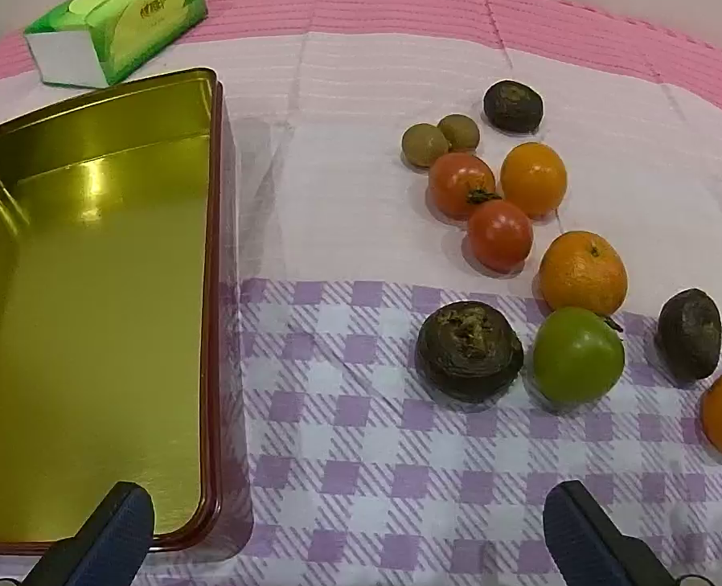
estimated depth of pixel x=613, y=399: 0.187 m
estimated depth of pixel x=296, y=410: 0.186 m
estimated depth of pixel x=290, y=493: 0.168 m
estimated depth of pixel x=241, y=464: 0.161 m
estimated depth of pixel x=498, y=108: 0.276 m
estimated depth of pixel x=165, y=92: 0.246 m
